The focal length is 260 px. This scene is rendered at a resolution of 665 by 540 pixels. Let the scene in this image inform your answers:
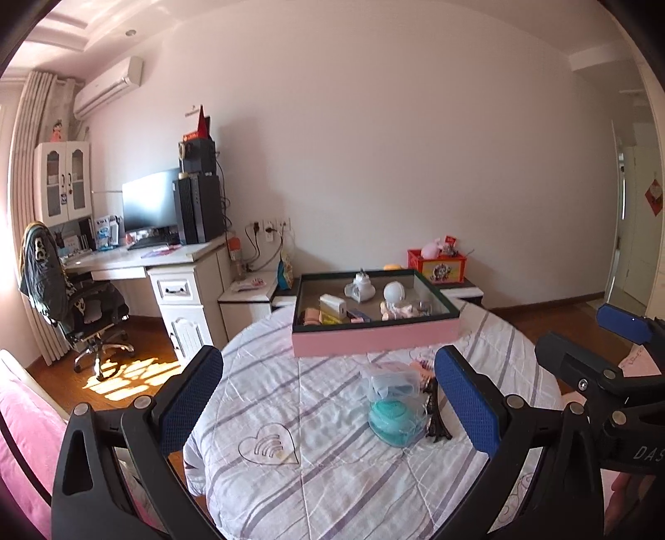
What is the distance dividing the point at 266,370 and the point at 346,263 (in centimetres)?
129.3

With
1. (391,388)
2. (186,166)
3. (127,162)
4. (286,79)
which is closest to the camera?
(391,388)

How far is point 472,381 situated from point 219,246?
1447mm

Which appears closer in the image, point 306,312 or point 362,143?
point 306,312

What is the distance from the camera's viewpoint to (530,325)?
1.515 meters

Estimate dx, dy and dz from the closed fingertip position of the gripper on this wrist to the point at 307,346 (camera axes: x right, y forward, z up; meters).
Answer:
(-0.029, 0.260, -0.079)

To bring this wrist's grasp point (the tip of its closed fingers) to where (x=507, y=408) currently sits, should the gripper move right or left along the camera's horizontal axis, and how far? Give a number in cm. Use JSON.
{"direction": "right", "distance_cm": 5.8}

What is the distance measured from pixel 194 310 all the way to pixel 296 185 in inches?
36.11

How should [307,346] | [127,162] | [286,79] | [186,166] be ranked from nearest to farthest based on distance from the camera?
[307,346] → [186,166] → [286,79] → [127,162]

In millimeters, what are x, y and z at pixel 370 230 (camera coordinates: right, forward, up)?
(275, 1551, 263)

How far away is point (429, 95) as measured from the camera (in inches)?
49.69

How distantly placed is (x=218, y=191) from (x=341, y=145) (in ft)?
2.557

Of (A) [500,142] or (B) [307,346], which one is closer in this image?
(B) [307,346]

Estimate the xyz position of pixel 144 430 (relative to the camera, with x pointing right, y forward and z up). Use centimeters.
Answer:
(-5.2, 4.8, -4.5)

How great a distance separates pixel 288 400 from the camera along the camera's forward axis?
303 millimetres

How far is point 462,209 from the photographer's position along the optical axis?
1489mm

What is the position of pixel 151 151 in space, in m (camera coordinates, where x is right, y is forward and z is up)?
(-1.278, 1.387, 0.890)

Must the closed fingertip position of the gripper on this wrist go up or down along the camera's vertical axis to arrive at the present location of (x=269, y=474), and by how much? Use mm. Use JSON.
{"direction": "down", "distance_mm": 168}

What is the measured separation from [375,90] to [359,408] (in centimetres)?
165.7

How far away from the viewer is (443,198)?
147.3cm

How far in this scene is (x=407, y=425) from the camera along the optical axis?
0.233 m

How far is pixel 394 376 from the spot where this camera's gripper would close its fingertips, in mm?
163

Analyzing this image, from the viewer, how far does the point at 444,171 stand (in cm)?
142.0

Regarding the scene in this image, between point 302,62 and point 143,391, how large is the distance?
2.234 meters

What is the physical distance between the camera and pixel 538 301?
168.4 centimetres

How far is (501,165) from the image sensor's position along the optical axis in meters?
1.375

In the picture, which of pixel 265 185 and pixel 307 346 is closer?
pixel 307 346
